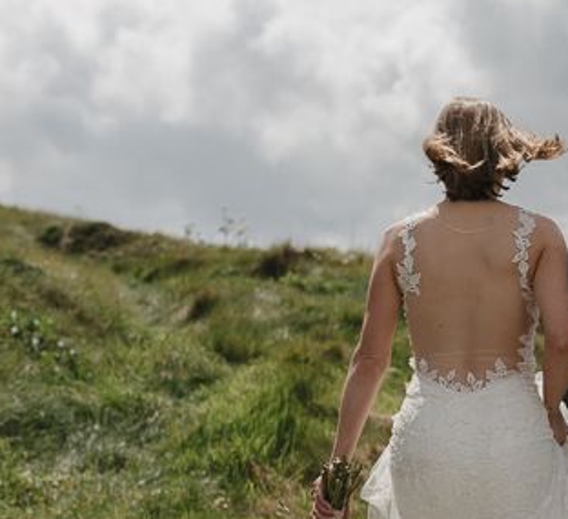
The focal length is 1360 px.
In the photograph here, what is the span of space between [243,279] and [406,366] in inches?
253

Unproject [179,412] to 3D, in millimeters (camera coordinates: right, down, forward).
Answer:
(-971, 1420, 12638)

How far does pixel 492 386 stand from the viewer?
497 centimetres

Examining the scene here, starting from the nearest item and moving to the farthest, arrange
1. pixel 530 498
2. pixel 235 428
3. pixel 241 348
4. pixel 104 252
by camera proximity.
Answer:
pixel 530 498 → pixel 235 428 → pixel 241 348 → pixel 104 252

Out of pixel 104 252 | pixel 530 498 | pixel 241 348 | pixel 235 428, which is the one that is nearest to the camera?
pixel 530 498

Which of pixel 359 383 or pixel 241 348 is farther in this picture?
pixel 241 348

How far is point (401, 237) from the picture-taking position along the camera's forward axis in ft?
16.6

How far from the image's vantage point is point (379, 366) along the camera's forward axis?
16.9 ft

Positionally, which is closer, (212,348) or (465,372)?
(465,372)

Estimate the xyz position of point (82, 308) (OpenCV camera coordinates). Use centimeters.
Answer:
(-241, 60, 1657)

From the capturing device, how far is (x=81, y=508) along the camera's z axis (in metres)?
9.74

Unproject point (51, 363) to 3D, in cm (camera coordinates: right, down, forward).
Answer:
(-231, 104, 1374)

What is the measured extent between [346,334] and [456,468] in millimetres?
11336

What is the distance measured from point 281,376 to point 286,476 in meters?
2.29

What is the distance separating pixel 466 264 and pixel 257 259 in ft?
61.0

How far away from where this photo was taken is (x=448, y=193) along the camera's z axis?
5.06 meters

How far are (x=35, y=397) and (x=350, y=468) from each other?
293 inches

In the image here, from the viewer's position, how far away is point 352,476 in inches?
204

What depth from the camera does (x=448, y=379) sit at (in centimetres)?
503

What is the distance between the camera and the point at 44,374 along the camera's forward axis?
1324 centimetres

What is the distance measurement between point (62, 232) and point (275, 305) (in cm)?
1016

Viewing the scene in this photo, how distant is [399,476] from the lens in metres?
5.08

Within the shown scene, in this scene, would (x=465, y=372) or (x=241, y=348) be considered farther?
(x=241, y=348)
